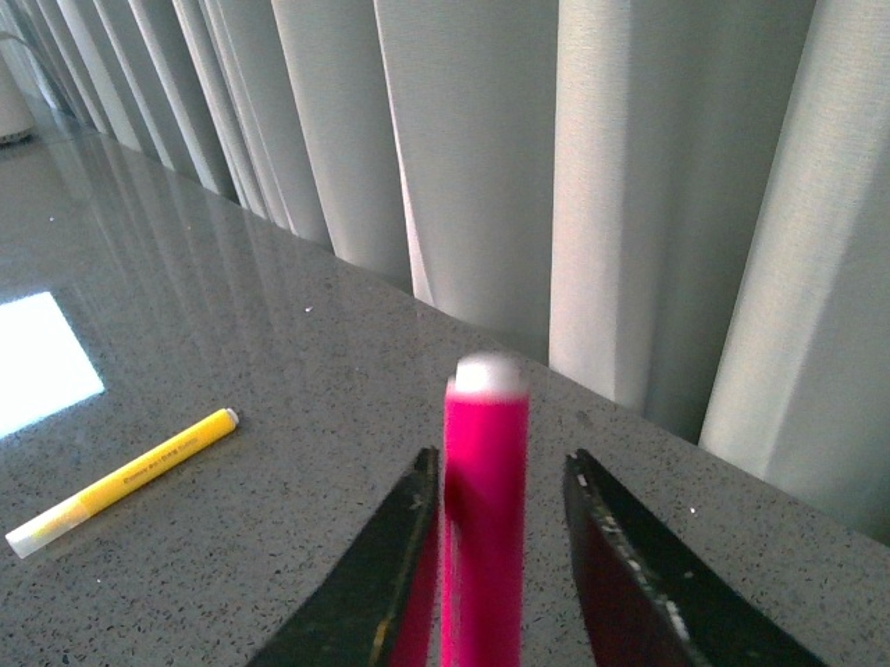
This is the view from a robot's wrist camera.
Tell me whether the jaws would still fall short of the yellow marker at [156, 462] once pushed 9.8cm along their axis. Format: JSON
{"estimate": true}
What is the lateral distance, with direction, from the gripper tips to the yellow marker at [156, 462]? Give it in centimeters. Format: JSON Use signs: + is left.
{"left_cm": 18.7}
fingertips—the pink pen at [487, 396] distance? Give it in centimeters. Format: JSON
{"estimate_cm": 1.6}
